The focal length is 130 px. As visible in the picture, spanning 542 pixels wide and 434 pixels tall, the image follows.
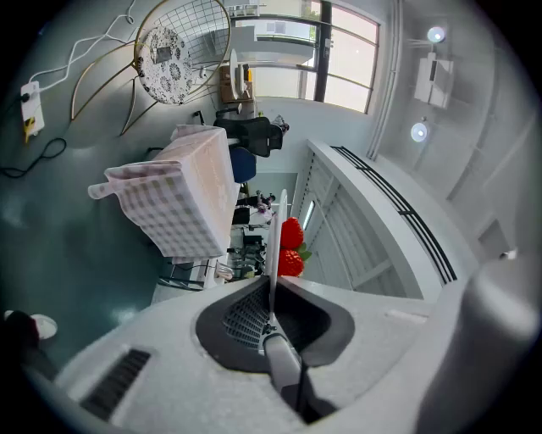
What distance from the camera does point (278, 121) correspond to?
8.927 feet

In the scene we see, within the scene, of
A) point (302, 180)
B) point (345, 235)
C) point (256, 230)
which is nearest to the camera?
point (345, 235)

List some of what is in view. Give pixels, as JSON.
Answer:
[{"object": "plate", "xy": [274, 241]}]

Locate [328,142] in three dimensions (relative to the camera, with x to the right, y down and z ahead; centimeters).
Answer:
(190.9, -244.3, 378.0)

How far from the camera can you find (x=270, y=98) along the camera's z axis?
9.330 feet

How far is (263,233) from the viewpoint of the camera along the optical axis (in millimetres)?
6295

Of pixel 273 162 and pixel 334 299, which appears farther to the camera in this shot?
pixel 273 162

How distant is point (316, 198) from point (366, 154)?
2.80 metres

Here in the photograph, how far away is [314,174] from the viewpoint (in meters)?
4.09

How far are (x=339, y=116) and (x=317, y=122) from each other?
2.531 ft

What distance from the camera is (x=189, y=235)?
1.871ft

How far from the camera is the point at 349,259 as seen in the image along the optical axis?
228.3 cm

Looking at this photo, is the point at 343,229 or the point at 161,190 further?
the point at 343,229

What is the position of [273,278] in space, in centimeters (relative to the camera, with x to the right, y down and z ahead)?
(0.2, 4.9, 9.2)

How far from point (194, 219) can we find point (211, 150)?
1.166 ft

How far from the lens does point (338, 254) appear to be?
2.66m

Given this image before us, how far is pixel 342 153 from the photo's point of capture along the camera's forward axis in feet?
11.40

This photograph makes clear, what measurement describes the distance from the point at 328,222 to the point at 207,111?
3.52 m
